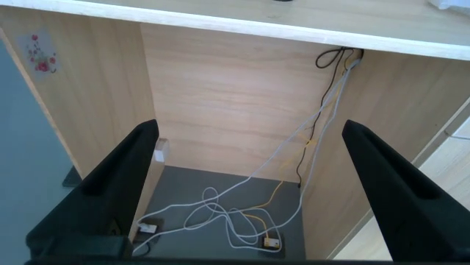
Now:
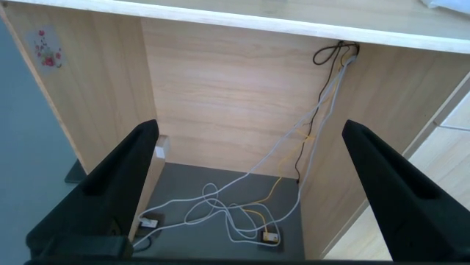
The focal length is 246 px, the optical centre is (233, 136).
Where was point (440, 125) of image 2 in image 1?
[451, 135]
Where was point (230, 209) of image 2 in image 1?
[230, 214]
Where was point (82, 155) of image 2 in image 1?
[78, 162]
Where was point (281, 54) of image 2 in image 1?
[283, 57]
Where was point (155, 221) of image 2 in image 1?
[154, 227]
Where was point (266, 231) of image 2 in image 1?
[268, 237]
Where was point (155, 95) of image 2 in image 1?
[154, 98]
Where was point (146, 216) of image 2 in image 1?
[145, 221]
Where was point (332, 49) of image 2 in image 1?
[335, 52]
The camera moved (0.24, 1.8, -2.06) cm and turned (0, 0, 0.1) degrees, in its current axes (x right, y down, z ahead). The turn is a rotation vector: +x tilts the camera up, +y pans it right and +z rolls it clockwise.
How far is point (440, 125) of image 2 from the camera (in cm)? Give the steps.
Same point in image 1: (451, 135)
Lens distortion: small
Without the rotation = (451, 135) rotated by (0, 0, -0.1) degrees = (451, 135)
Disparity in x = 451 − 440 = 11 px
Pixels from centre = 451 − 233 = 218 px
Depth = (focal length × move right − pixels from centre × move ahead) ÷ disparity = (246 × 0.24 − 218 × (-2.06)) ÷ 11 = (59.04 − (-449.08)) ÷ 11 = 508.12 ÷ 11 = 46.2 cm
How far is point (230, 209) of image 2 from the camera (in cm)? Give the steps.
Same point in image 1: (230, 214)
Lens distortion: small
Without the rotation = (230, 214) rotated by (0, 0, -0.1) degrees = (230, 214)
Disparity in y = 214 − 209 = 5 px, too small to triangulate
Depth ≈ 122.3 cm
